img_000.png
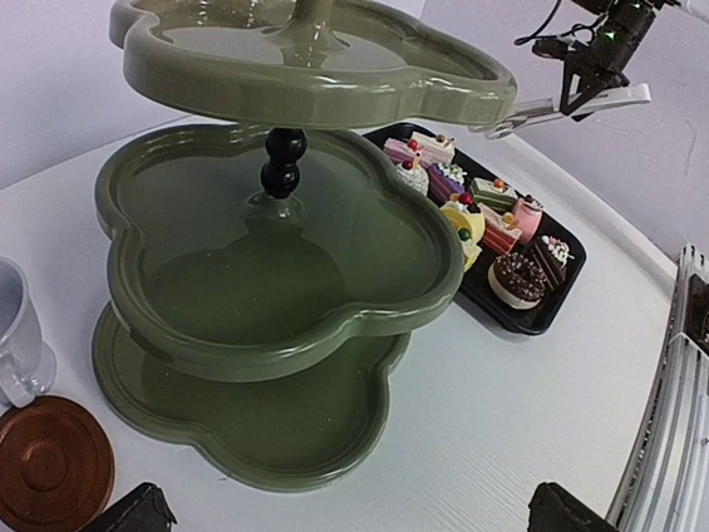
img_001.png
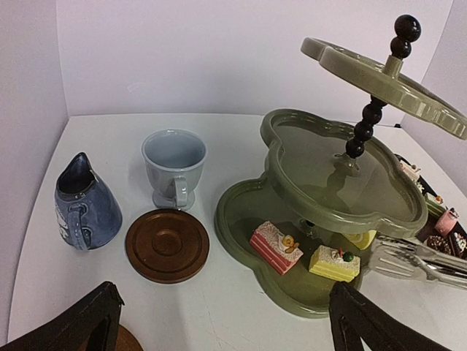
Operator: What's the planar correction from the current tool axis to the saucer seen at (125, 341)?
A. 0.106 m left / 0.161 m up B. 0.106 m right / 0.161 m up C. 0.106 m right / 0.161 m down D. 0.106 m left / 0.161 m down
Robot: D
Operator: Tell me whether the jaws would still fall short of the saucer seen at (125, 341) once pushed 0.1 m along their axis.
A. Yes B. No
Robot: B
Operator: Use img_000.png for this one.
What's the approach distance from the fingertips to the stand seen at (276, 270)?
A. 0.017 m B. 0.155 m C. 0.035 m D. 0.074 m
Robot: B
